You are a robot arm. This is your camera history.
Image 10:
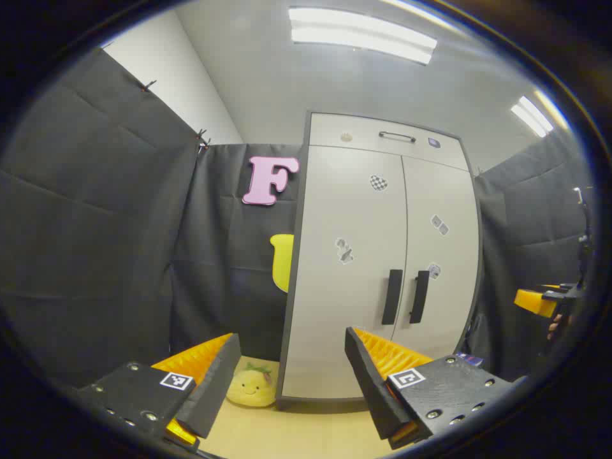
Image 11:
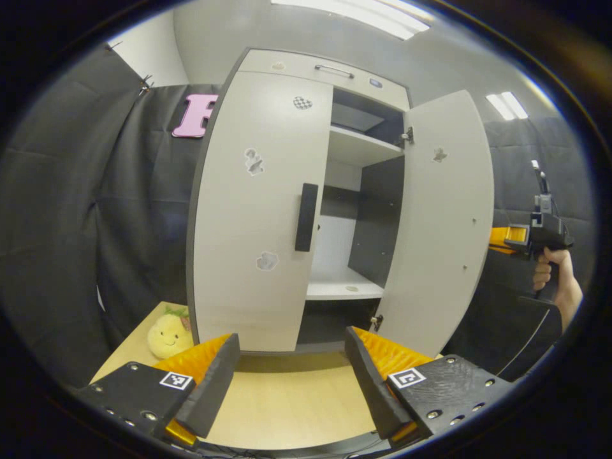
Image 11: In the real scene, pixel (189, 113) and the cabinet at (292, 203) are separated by 36.1 in, point to point.
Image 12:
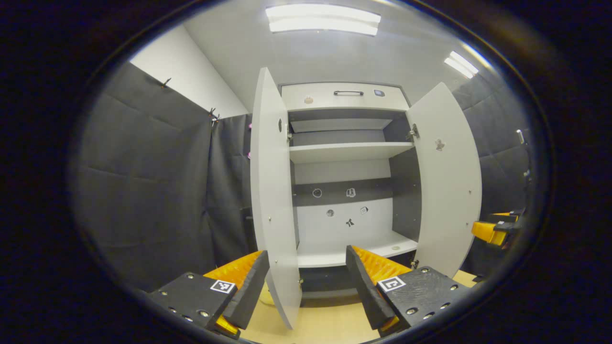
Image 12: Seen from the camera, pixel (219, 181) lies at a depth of 9.9 in.
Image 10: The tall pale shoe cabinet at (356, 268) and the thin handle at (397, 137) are 17.8 in apart.
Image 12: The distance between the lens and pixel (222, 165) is 10.0 in.
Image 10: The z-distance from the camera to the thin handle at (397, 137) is 20.3 in.
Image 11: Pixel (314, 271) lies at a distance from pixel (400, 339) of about 15.4 in.
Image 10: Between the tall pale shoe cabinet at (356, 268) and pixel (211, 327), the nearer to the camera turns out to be the tall pale shoe cabinet at (356, 268).
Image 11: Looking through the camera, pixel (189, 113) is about 30.8 in away.
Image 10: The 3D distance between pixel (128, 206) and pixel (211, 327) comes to 31.4 in.
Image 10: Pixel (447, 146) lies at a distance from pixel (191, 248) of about 48.5 in.
